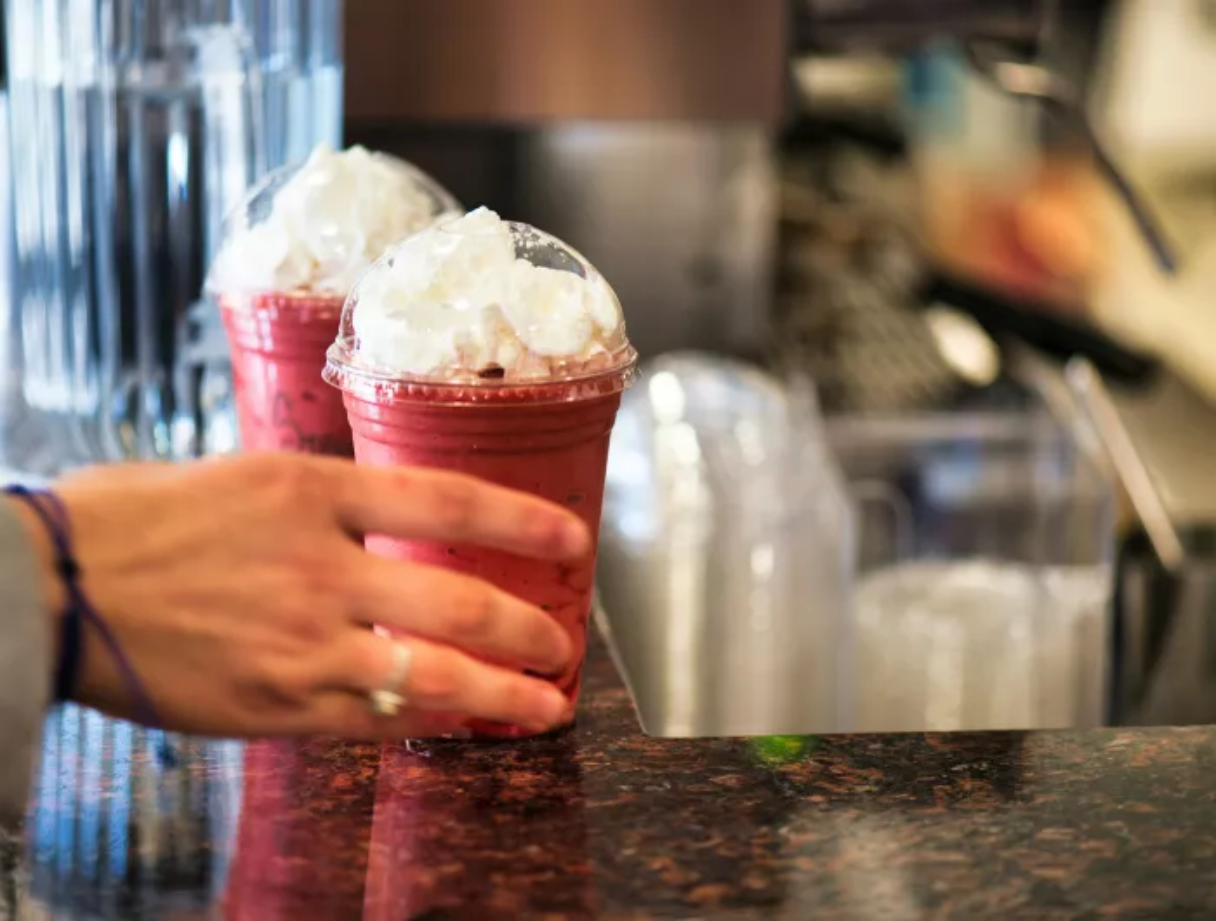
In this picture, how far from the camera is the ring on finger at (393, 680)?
Around 77.8 centimeters
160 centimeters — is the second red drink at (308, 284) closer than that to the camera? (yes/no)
Yes
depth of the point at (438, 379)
Around 85.0 centimeters
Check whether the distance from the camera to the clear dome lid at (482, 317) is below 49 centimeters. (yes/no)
No
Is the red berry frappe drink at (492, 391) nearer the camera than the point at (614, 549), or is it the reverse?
The red berry frappe drink at (492, 391)
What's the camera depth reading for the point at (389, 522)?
Around 78.5 centimeters
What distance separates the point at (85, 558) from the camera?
Around 74.5 centimeters
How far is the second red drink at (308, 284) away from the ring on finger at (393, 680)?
Around 24.4 centimeters
